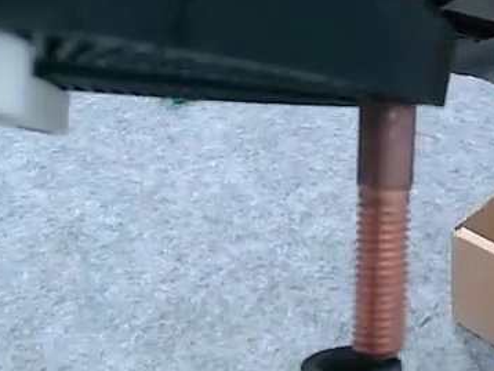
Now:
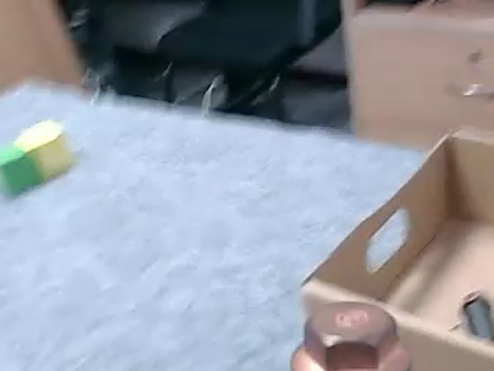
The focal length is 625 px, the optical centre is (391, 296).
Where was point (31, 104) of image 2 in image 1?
hidden
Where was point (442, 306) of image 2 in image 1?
out of view
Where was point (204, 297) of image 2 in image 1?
[346, 227]
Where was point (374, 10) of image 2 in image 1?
out of view
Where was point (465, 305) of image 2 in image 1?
out of view
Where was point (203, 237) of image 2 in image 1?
[350, 169]
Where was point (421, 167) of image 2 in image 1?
out of view
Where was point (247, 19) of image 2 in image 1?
out of view
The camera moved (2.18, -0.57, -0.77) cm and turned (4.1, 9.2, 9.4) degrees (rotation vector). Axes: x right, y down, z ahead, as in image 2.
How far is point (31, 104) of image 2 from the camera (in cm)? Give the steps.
Same point in image 1: hidden, so can't triangulate
Depth ≈ 65.6 cm
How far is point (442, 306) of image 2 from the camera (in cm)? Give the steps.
Same point in image 1: out of view, so can't triangulate
Depth ≈ 37.5 cm
